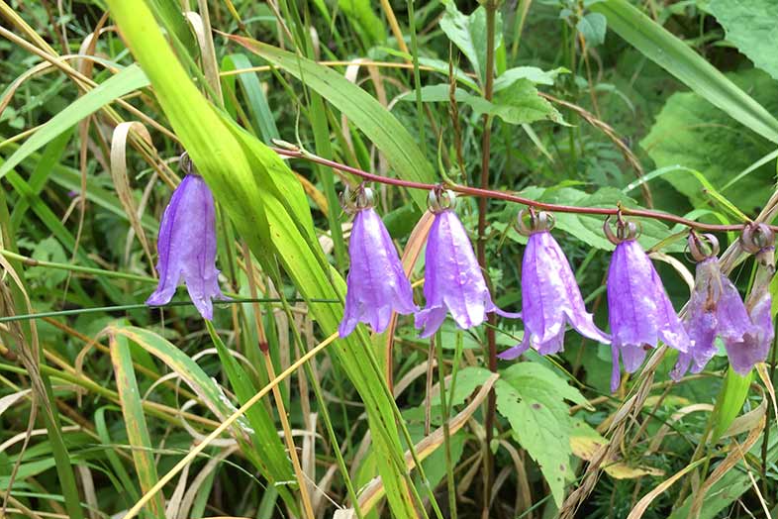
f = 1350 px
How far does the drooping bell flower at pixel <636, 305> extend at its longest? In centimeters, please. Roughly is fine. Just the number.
3
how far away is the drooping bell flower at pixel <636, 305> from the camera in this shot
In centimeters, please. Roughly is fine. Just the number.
32
